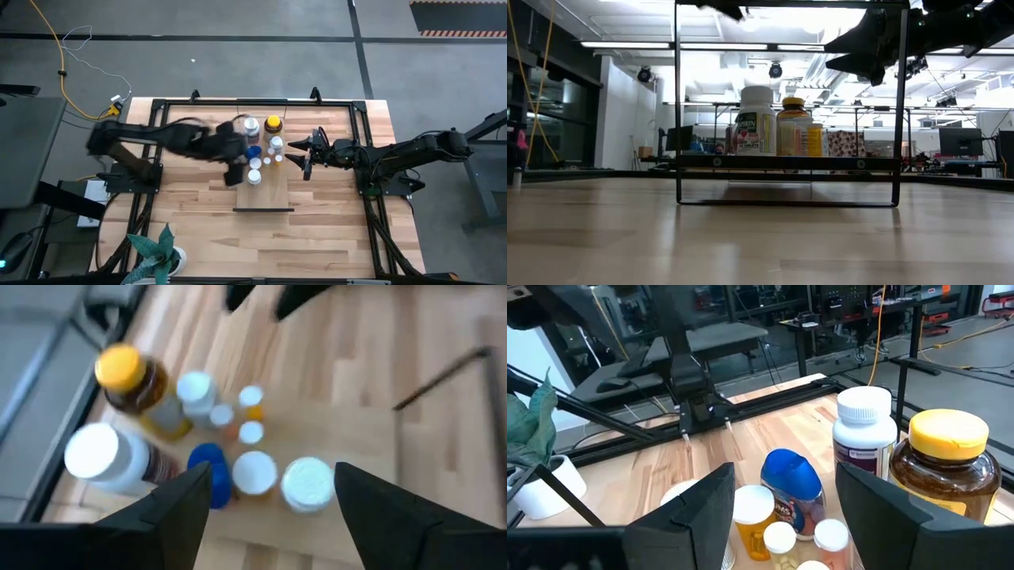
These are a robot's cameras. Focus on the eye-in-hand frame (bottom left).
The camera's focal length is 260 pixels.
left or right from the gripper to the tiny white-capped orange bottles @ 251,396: Left.
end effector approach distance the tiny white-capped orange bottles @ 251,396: 8.8 inches.
